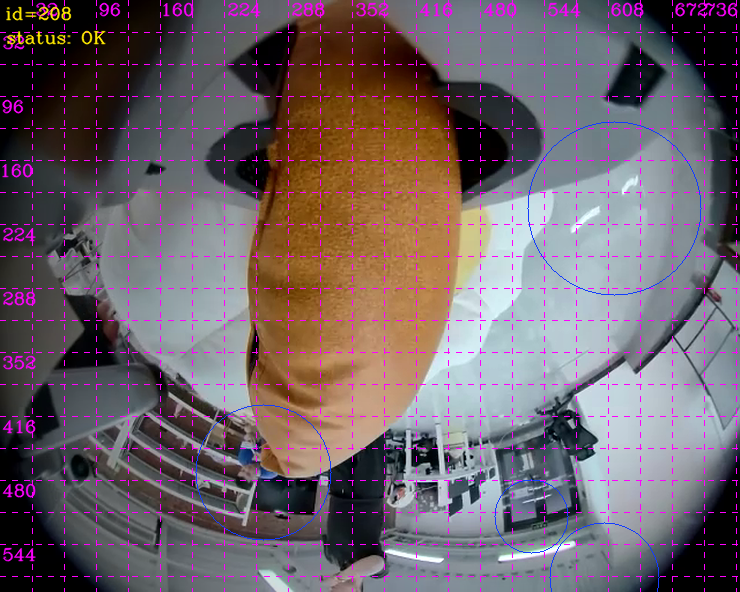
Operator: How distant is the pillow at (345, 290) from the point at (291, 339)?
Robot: 3.6 cm
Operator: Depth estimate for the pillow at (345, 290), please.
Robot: 7.5 cm
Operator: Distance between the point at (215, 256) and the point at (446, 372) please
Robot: 130.5 cm
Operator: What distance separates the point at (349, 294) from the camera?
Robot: 7.5 cm
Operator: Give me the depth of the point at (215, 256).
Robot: 15.6 cm
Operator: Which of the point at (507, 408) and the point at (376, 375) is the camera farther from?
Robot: the point at (507, 408)
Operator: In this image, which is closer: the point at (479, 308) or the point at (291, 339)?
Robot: the point at (291, 339)
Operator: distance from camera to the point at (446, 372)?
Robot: 109.4 cm
